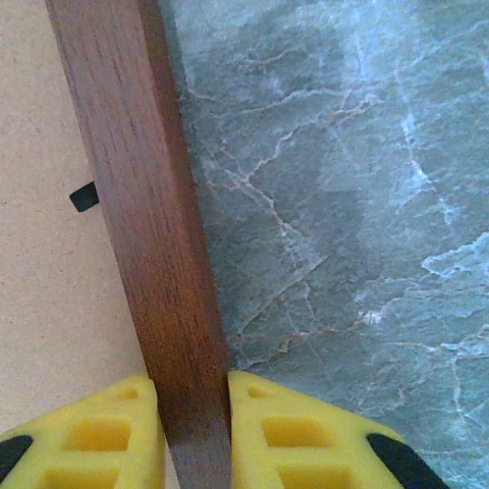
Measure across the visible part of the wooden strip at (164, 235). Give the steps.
Physical span ≈ 1.8 cm
Opposite edges: (114, 249), (201, 226)
Span in pixels = √((201 − 114)² + (249 − 226)²) = 90 px
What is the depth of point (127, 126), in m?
0.068
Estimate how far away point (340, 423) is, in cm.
6.7
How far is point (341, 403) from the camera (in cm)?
9.8
